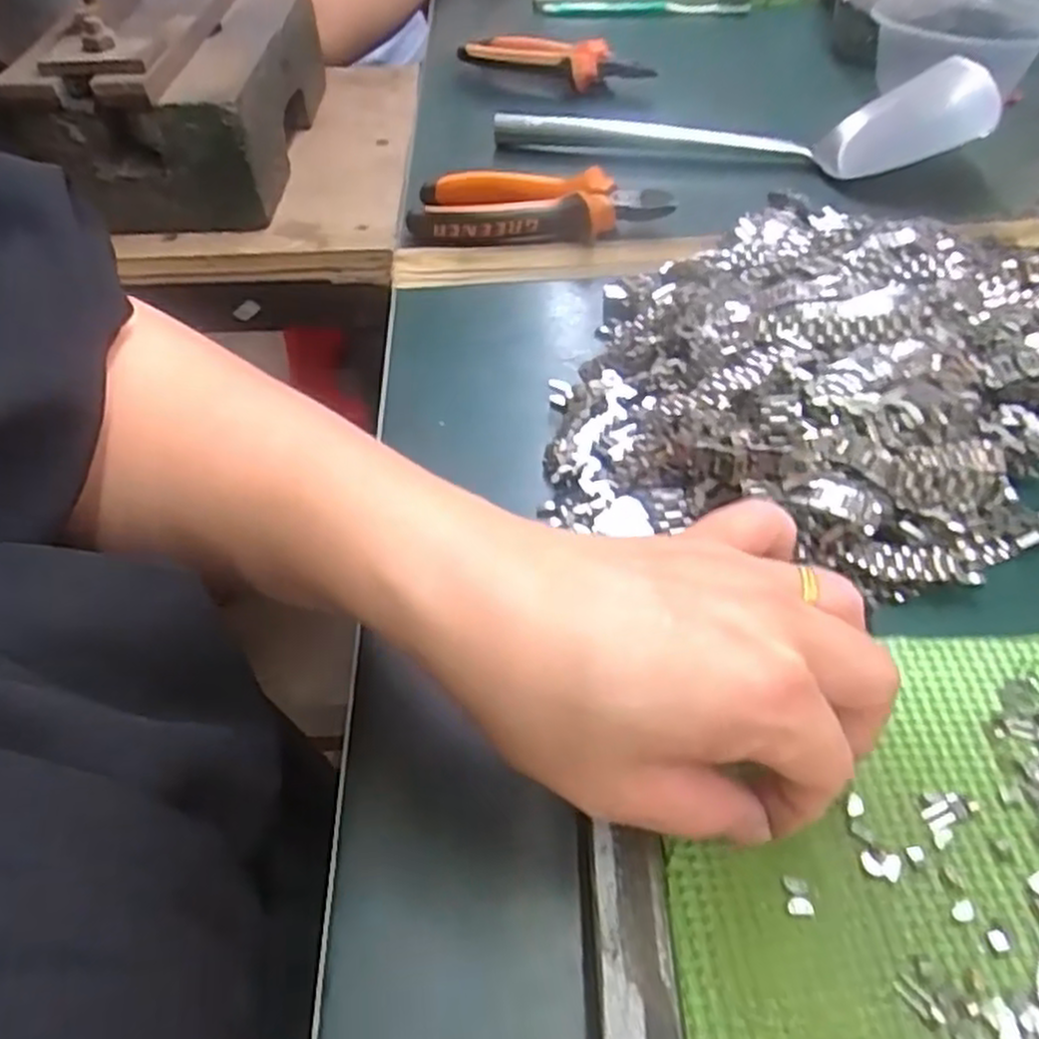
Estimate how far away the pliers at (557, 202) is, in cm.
46.6
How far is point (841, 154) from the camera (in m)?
0.489
